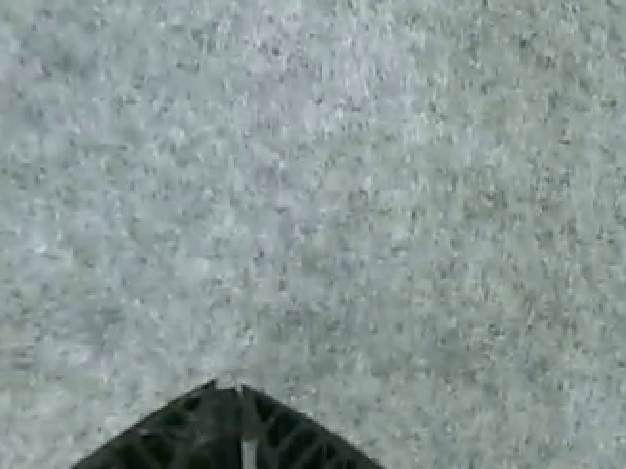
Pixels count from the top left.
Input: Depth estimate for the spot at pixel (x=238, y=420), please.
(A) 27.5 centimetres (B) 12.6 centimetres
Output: B
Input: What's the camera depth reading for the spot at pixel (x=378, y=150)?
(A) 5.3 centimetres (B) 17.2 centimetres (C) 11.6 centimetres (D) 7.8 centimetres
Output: B
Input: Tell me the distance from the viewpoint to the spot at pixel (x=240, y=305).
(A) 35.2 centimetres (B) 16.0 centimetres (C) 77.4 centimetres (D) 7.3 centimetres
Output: B
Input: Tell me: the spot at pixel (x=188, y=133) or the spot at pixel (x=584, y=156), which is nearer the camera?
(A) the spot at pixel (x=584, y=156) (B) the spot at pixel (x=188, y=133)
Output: B
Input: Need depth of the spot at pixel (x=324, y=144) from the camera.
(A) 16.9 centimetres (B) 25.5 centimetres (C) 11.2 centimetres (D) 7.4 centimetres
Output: A
